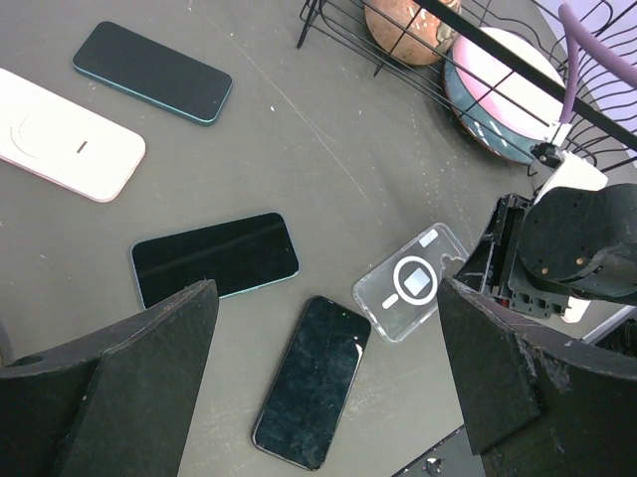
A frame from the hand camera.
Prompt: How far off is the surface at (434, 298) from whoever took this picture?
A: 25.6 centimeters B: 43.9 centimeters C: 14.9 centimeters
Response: B

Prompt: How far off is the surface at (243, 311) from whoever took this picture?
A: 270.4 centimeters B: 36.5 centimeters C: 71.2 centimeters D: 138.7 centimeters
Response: B

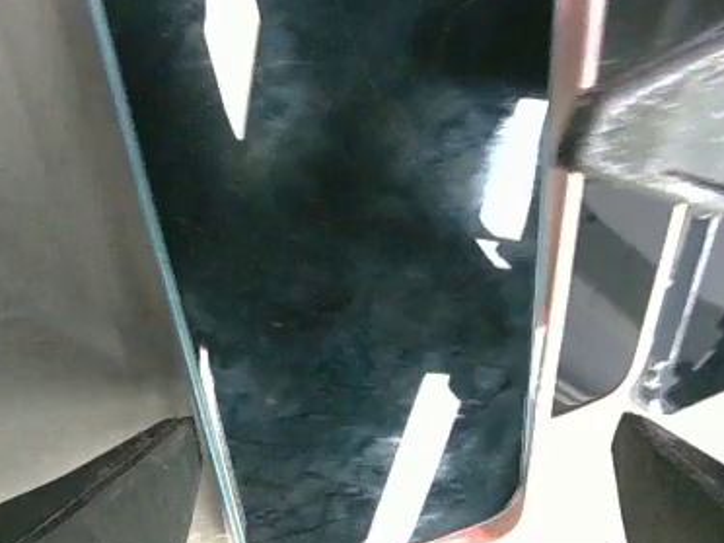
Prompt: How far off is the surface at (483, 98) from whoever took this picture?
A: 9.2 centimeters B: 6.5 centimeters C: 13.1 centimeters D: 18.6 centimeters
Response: C

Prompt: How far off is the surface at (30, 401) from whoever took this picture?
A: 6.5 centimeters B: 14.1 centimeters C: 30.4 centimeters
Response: B

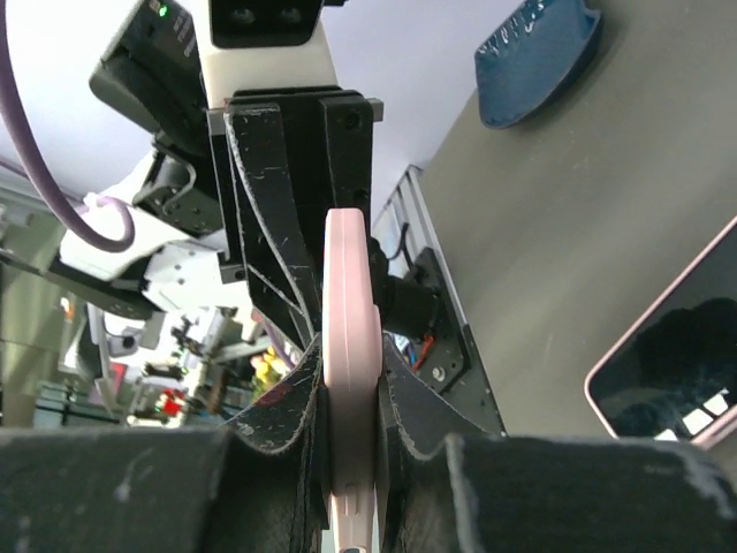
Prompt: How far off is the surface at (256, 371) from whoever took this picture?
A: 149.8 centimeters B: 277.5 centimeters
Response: B

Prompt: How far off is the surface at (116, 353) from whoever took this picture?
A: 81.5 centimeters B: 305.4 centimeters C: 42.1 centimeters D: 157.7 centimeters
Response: A

